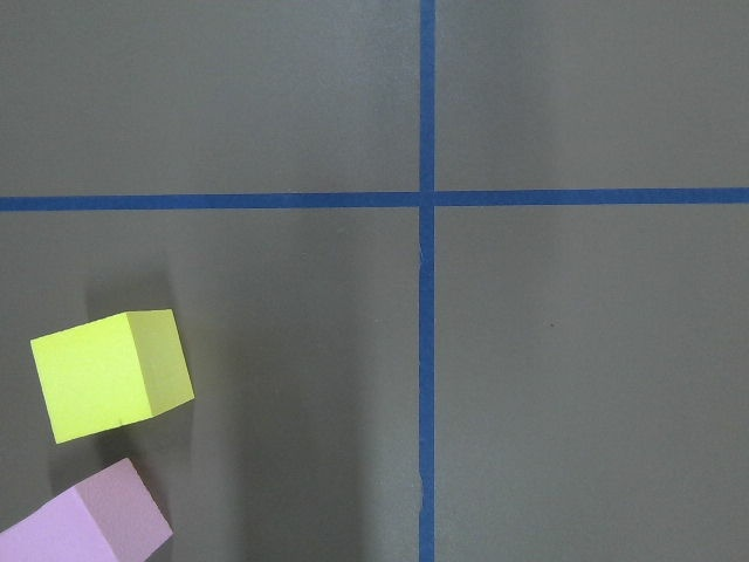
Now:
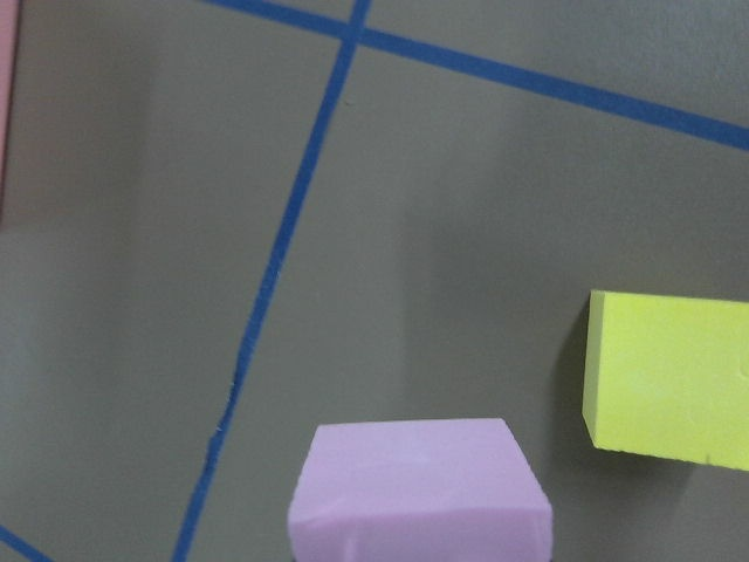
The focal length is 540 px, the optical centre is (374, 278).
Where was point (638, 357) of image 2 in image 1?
[61, 373]
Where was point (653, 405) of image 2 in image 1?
[80, 400]
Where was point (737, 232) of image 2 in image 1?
[164, 261]
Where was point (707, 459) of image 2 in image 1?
[120, 422]
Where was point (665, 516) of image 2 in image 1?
[189, 469]
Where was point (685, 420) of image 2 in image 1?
[100, 402]
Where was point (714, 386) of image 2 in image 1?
[108, 374]
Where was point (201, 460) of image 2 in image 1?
out of view
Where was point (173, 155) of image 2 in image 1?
out of view
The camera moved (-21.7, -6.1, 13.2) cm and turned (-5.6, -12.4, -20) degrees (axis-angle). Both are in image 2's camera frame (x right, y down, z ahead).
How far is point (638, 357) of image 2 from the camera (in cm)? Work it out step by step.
Match in image 1: (61, 373)
Lens distortion: small
Without the rotation = (61, 373) rotated by (5.6, 12.4, 20) degrees = (197, 231)
Parallax in x = 197 − 638 = -441 px
Pixels from centre = 197 − 374 = -177 px
Depth = (focal length × move right − pixels from centre × move ahead) ÷ parallax = (540 × (-21.7) − (-177) × 13.2) ÷ (-441) = (-11718 − (-2336.4)) ÷ (-441) = -9381.6 ÷ (-441) = 21.3 cm
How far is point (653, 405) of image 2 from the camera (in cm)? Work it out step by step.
Match in image 1: (80, 400)
Lens distortion: small
Without the rotation = (80, 400) rotated by (5.6, 12.4, 20) degrees = (205, 260)
Parallax in x = 205 − 653 = -448 px
Pixels from centre = 205 − 374 = -169 px
Depth = (focal length × move right − pixels from centre × move ahead) ÷ parallax = (540 × (-21.7) − (-169) × 13.2) ÷ (-448) = (-11718 − (-2230.8)) ÷ (-448) = -9487.2 ÷ (-448) = 21.2 cm
